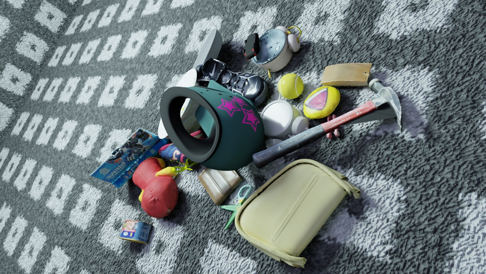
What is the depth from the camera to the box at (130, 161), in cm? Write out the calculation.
Opposite edges: (90, 175), (169, 140)
Real size across the view ≈ 27.5 cm
Apparent size = √((169 - 90)² + (175 - 140)²) = 86 px
Focal length ≈ 350 px
Depth = focal length × real size / apparent size = 350 × 27.5 / 86 = 111.9 cm
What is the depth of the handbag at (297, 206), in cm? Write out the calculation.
Opposite edges: (328, 166), (260, 250)
Real size across the view ≈ 22.7 cm
Apparent size = √((328 - 260)² + (250 - 166)²) = 108 px
Depth = focal length × real size / apparent size = 350 × 22.7 / 108 = 73.6 cm
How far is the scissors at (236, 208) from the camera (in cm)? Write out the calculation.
Opposite edges: (251, 185), (224, 229)
Real size across the view ≈ 12.7 cm
Apparent size = √((251 - 224)² + (229 - 185)²) = 52 px
Depth = focal length × real size / apparent size = 350 × 12.7 / 52 = 85.5 cm
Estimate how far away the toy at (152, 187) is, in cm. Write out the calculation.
Opposite edges: (145, 159), (167, 216)
Real size across the view ≈ 17.9 cm
Apparent size = √((167 - 145)² + (216 - 159)²) = 61 px
Depth = focal length × real size / apparent size = 350 × 17.9 / 61 = 102.7 cm
